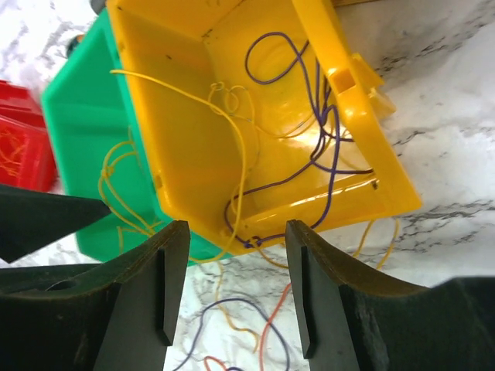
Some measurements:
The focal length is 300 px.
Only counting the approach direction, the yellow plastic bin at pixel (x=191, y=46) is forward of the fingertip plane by 14 cm.
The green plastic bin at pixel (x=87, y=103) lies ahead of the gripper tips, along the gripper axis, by 16 cm.
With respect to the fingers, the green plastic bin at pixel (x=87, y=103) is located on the left.
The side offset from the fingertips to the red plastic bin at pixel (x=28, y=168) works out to 28 cm to the left.
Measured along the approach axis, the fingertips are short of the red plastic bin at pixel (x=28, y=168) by 19 cm.
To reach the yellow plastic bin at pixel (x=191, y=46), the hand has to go left.
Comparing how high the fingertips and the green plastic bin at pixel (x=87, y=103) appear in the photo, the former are lower.
